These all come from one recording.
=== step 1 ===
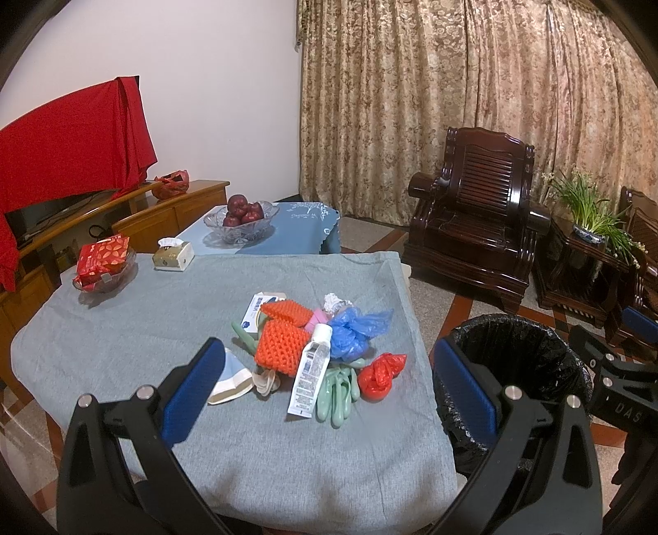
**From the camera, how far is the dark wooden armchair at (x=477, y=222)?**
about 149.3 cm

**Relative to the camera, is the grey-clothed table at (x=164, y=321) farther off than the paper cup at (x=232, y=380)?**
yes

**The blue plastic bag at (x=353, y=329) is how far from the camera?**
about 37.2 cm

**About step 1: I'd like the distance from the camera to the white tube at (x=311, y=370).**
about 33.1 cm

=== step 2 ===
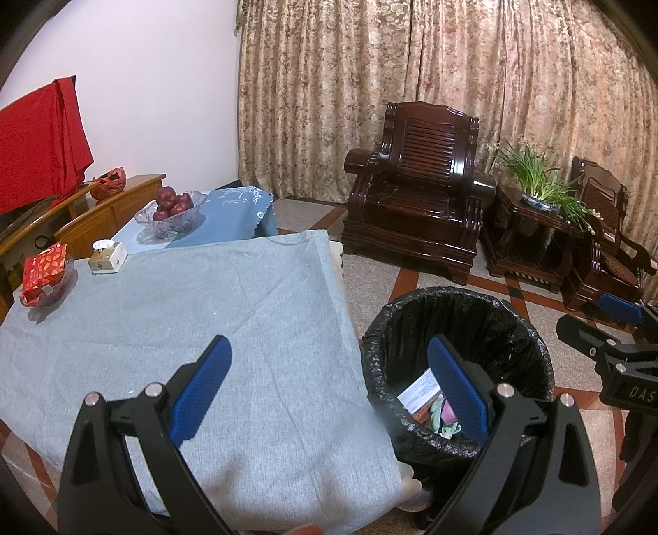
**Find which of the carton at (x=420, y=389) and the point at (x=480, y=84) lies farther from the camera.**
the point at (x=480, y=84)

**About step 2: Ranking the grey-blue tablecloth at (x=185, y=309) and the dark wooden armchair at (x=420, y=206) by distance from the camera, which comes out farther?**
the dark wooden armchair

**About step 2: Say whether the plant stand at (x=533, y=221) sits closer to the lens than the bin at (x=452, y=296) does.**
no

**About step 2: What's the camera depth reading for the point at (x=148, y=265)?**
about 55.4 cm

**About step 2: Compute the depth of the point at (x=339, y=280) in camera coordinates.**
about 51.6 cm

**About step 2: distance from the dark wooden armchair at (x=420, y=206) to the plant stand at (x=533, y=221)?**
about 74.5 cm

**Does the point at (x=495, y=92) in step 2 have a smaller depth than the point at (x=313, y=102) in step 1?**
yes

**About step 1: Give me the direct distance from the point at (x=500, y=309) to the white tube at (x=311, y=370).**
about 137.0 cm

